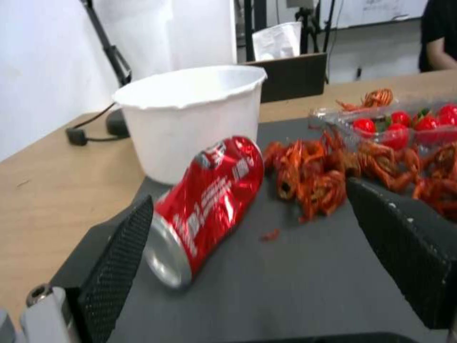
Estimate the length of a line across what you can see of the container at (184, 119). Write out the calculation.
Real size ≈ 18.5 cm
Opposite edges: (133, 141), (260, 88)
Size in the image = √((260 - 133)² + (141 - 88)²) = 138 px
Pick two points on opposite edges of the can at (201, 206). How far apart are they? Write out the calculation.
Real size ≈ 6.4 cm
Opposite edges: (175, 186), (231, 230)
Size in the image = √((231 - 175)² + (230 - 186)²) = 71 px
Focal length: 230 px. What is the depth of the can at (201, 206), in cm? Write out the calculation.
Distance = focal length × real size / size in the image = 230 × 6.4 / 71 = 20.7 cm
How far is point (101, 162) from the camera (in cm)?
44.5
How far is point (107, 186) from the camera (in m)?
0.37
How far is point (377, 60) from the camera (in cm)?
261.3
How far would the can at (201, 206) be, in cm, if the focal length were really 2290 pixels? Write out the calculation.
Distance = focal length × real size / size in the image = 2290 × 6.4 / 71 = 206.4 cm
